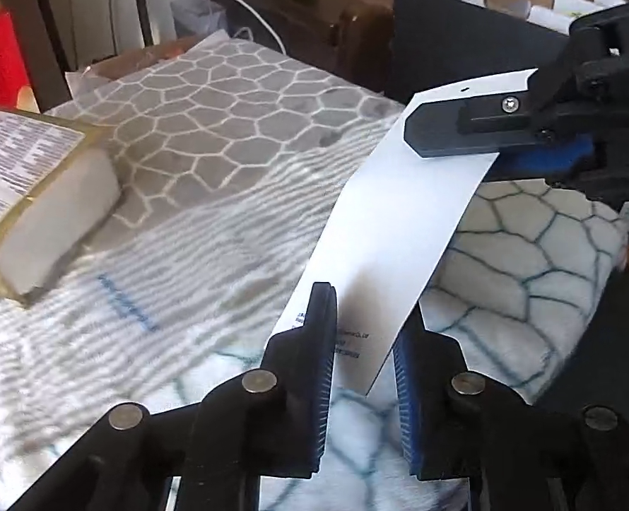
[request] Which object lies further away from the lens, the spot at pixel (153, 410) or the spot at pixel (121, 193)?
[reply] the spot at pixel (121, 193)
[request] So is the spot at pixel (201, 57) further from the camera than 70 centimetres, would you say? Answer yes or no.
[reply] no
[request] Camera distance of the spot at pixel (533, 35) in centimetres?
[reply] about 24.4 centimetres
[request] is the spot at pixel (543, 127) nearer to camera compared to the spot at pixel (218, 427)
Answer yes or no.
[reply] no
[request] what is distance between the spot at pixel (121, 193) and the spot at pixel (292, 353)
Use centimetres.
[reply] about 18.6 centimetres
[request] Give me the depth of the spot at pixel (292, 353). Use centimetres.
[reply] about 9.5 centimetres
